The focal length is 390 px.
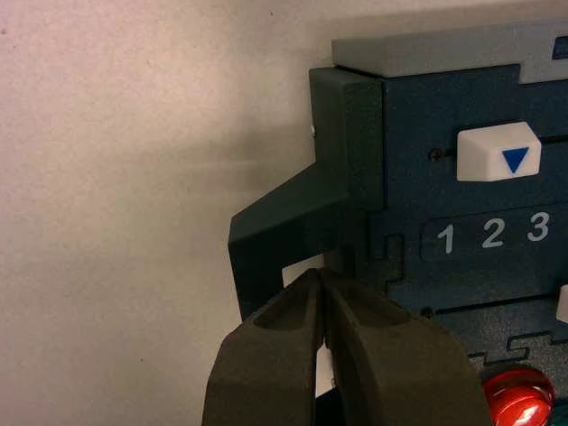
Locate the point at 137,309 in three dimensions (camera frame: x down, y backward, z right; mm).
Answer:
(53, -216, -80)

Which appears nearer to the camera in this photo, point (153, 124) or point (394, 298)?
point (394, 298)

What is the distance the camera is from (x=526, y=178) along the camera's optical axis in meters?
0.101

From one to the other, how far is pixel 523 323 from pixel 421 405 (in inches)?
3.06

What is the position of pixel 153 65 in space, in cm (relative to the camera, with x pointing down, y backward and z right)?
(-6.2, -16.5, -5.4)

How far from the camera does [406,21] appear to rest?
16.3cm

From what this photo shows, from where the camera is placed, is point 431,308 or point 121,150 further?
point 121,150

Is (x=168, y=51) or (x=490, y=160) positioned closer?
(x=490, y=160)

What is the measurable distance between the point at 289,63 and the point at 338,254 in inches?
3.68

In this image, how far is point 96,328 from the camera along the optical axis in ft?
0.722

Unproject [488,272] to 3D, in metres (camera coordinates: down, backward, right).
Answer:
(0.018, -0.114, 0.060)

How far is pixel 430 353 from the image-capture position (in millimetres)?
75

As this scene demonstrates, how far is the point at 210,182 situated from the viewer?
0.617ft

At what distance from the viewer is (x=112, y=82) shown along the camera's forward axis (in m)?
0.167

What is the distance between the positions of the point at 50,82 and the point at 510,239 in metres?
0.182

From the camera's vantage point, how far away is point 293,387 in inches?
2.72

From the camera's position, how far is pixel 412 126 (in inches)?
3.65

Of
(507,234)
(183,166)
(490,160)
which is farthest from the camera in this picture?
(183,166)

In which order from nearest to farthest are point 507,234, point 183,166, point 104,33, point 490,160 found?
point 490,160, point 507,234, point 104,33, point 183,166

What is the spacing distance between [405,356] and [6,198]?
192mm

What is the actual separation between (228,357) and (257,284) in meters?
0.036

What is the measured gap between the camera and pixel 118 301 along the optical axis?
0.213m

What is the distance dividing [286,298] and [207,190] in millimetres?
98
